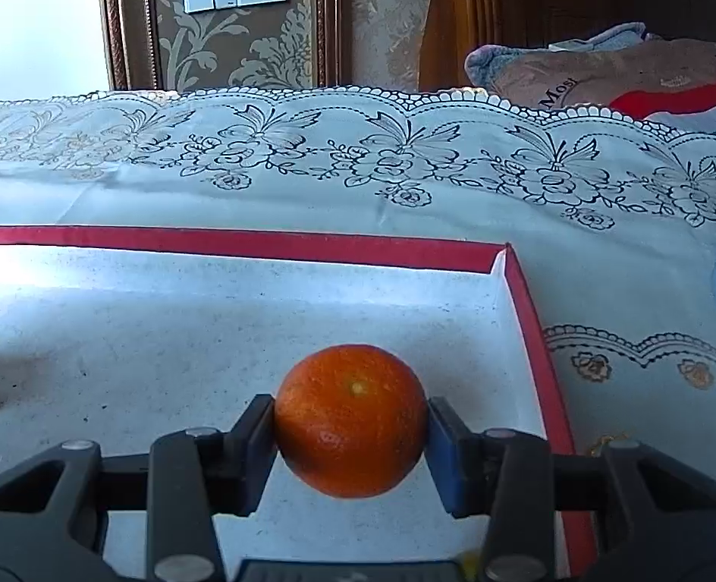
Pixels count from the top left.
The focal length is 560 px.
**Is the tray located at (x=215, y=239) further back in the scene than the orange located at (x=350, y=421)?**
yes

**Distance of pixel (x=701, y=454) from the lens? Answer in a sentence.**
From where the picture was taken, pixel (x=701, y=454) is about 189 mm away.

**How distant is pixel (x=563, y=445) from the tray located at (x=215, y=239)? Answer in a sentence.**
As the crow flies, the tray located at (x=215, y=239) to pixel (x=563, y=445) is 177 mm.

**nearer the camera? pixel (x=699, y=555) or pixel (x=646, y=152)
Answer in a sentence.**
Between pixel (x=699, y=555) and pixel (x=646, y=152), the one that comes first in depth is pixel (x=699, y=555).

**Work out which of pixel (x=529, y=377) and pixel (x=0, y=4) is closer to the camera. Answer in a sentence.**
Between pixel (x=529, y=377) and pixel (x=0, y=4), the one more in the foreground is pixel (x=529, y=377).

